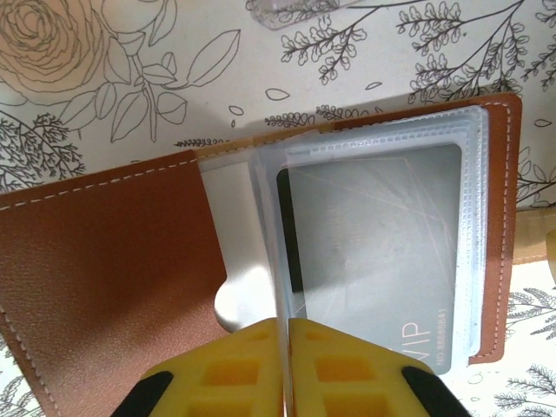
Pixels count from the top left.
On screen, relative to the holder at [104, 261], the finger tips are lower.
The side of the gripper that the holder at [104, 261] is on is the left.
